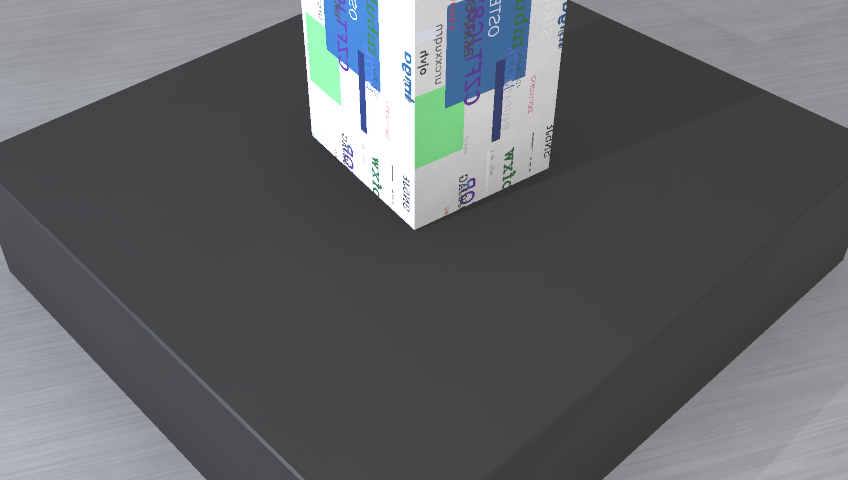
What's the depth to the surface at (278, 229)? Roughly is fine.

Approx. 346 millimeters

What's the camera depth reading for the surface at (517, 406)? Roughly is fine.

Approx. 289 millimeters

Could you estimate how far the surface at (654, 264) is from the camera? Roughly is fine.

Approx. 334 millimeters

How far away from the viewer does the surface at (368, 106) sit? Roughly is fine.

Approx. 337 millimeters

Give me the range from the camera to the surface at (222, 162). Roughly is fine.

Approx. 374 millimeters

